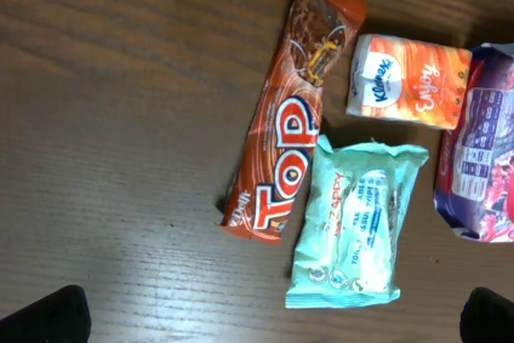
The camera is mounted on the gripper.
The estimated width of the orange Kleenex pack at (409, 73) is five centimetres.
The span of the orange Kleenex pack at (409, 73) along its longest direction is seven centimetres.
The distance from the camera to the orange Kleenex pack at (409, 73) is twenty-five centimetres.
The direct distance between the orange Kleenex pack at (409, 73) and the mint-green tissue pack at (363, 175) works out to seven centimetres.
